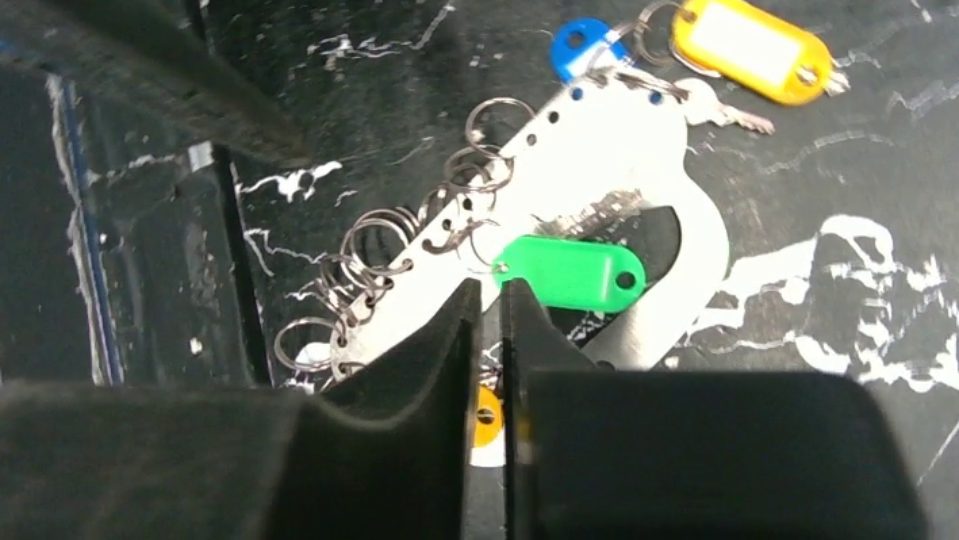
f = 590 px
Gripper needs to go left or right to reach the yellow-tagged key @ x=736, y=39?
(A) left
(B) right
(B)
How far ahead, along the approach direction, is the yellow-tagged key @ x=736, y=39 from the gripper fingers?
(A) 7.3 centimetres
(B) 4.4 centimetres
(A)
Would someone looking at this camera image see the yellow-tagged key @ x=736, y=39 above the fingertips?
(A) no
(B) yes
(B)
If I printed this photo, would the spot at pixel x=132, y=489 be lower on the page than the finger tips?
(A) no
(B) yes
(B)
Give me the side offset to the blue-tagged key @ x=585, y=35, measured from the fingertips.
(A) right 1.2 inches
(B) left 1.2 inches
(A)
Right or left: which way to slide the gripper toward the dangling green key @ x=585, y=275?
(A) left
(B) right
(B)
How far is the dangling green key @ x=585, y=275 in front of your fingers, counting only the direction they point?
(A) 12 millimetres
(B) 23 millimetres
(B)
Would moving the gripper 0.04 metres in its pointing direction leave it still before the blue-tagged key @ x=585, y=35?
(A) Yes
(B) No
(A)
